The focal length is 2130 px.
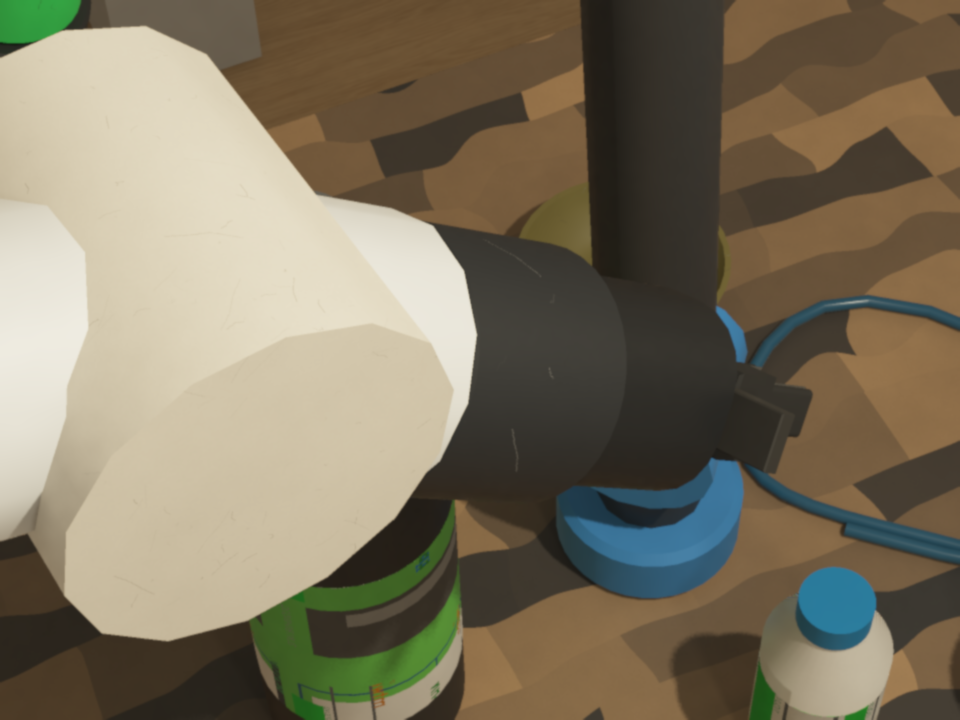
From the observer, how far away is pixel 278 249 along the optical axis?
471 millimetres

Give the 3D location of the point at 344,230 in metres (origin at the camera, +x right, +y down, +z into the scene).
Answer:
(-0.033, -0.032, 0.521)

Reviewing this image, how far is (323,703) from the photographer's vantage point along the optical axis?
865 mm

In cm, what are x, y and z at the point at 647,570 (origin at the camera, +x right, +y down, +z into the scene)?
(7.4, 9.3, 93.8)

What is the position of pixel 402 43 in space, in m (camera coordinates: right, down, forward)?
(-0.083, -0.338, 2.272)

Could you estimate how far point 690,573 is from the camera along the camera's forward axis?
94.6 cm

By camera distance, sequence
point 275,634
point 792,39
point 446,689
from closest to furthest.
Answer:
1. point 275,634
2. point 446,689
3. point 792,39

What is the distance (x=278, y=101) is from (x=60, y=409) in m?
1.797

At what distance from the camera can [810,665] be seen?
0.835 meters

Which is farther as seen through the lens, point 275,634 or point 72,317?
point 275,634

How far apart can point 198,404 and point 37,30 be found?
397 mm

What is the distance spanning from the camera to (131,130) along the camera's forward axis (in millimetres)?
486

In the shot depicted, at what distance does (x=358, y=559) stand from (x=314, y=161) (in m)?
0.394

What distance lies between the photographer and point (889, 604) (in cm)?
95.6

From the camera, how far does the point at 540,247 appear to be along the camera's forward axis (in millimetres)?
584

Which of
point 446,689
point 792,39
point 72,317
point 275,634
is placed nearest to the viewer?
point 72,317

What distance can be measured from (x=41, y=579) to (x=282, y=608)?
0.205 m

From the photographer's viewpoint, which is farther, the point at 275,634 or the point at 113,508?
the point at 275,634

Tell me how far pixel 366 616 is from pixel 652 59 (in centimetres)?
24.2

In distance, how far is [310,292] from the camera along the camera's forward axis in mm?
463

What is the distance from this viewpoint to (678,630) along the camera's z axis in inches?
37.44

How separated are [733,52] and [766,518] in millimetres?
301

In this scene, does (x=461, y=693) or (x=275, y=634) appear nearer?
(x=275, y=634)
